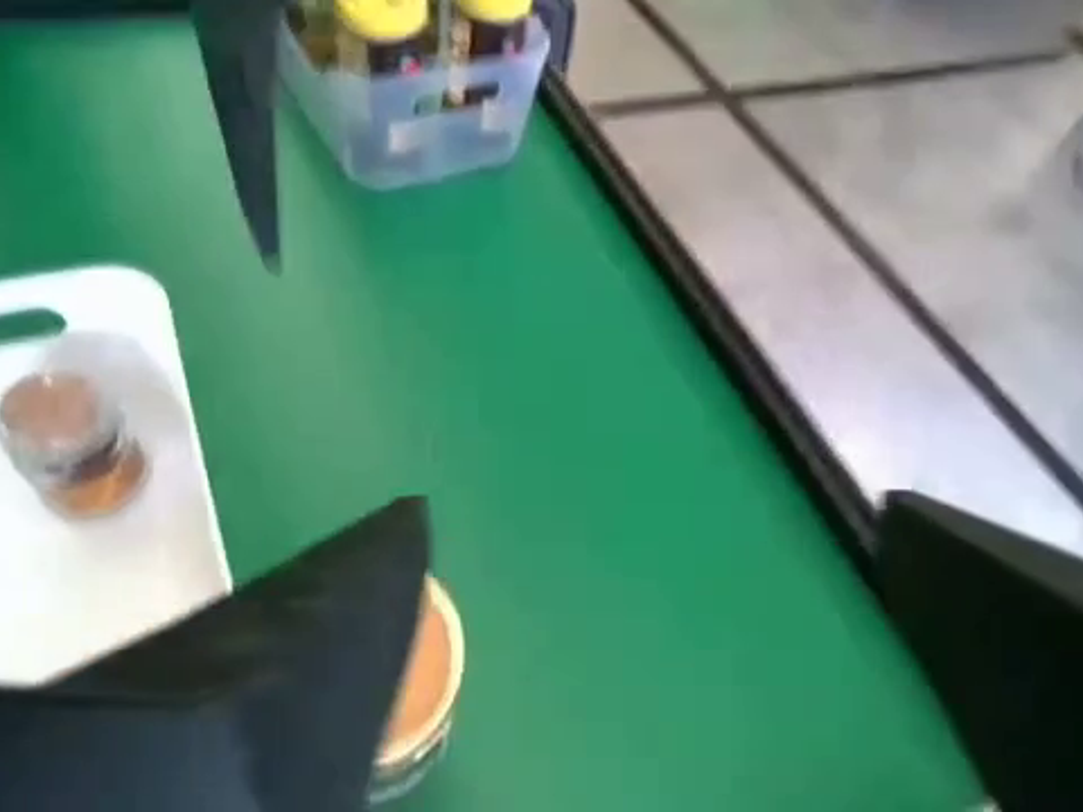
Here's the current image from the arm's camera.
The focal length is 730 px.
the tan-lidded jar at (77, 459) width (real) (centimetres):
4.4
viewer distance to the tan-lidded jar at (77, 459) (centimetres):
28.3
length estimate for the tan-lidded jar at (77, 459) (centimetres):
6.5
